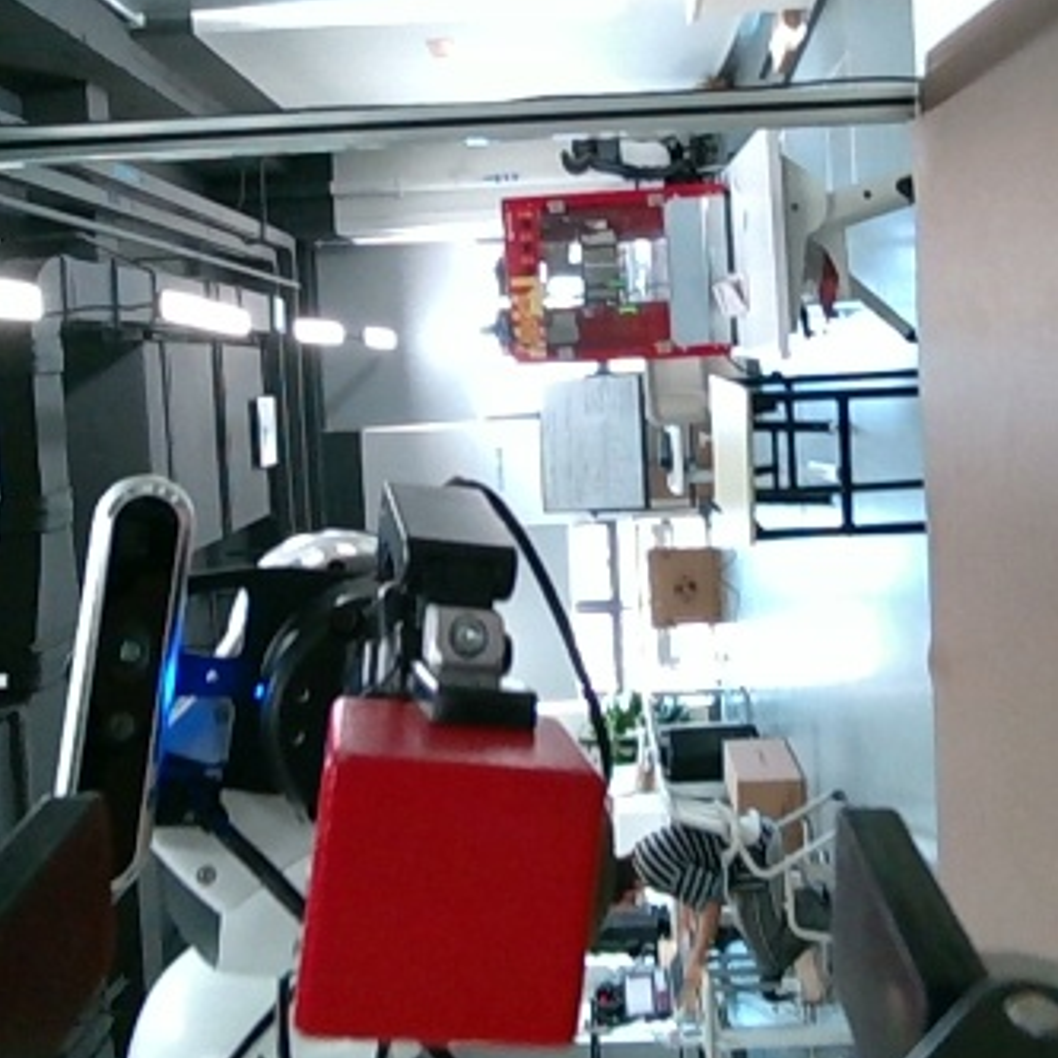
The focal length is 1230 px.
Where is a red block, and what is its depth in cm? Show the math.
Position in the image: (462, 834)
Edges: (433, 1043), (473, 728)
Apparent span = √((473 - 433)² + (1043 - 728)²) = 318 px
Real span ≈ 7.0 cm
Depth = focal length · real span / apparent span = 1230 · 7.0 / 318 = 27.1 cm
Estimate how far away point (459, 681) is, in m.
0.313
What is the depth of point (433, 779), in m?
0.272
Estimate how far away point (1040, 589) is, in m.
1.091
